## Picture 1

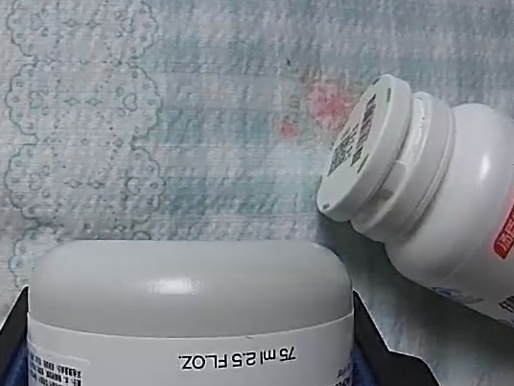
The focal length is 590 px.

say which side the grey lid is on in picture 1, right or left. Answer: Left
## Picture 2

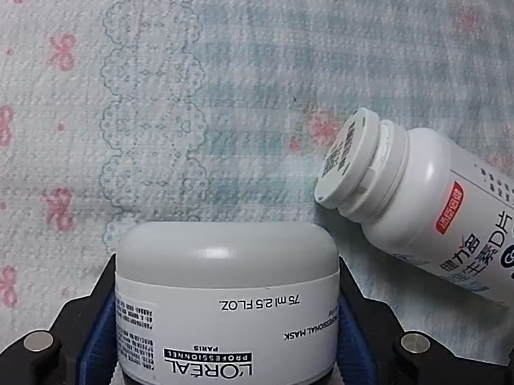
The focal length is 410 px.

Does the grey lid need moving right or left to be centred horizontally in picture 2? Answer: Right
